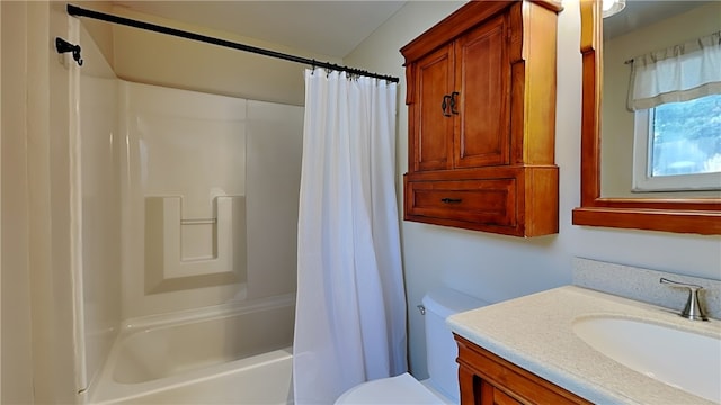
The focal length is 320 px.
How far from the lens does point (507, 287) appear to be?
4.03 feet

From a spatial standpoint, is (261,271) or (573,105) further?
(261,271)

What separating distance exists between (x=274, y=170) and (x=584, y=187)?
1.98 meters

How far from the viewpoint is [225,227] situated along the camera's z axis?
2281 millimetres

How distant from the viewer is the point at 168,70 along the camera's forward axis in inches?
81.3

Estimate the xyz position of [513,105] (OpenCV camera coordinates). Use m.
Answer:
(0.49, -0.31, 1.03)

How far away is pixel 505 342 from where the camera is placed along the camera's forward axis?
65 cm

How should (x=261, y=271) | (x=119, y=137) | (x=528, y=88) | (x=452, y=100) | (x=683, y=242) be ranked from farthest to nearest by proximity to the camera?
(x=261, y=271), (x=119, y=137), (x=452, y=100), (x=528, y=88), (x=683, y=242)

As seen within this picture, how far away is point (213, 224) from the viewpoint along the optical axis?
226cm

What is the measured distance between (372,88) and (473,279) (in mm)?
1104

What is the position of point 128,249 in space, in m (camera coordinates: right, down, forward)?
(-1.45, 0.29, 2.02)

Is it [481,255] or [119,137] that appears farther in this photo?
[119,137]

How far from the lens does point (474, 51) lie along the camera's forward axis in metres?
1.17

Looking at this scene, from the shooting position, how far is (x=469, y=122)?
1.19m

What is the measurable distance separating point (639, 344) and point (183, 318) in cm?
233

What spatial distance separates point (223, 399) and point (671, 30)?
2103mm

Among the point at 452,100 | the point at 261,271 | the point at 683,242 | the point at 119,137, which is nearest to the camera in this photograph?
the point at 683,242

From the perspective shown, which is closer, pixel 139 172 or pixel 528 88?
pixel 528 88

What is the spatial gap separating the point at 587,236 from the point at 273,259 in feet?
6.58

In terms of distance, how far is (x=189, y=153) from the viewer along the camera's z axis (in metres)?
2.18

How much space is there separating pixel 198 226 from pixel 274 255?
56 centimetres

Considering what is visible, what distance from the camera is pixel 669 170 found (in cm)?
84

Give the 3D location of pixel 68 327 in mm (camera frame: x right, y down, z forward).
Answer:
(-1056, 454, 1162)
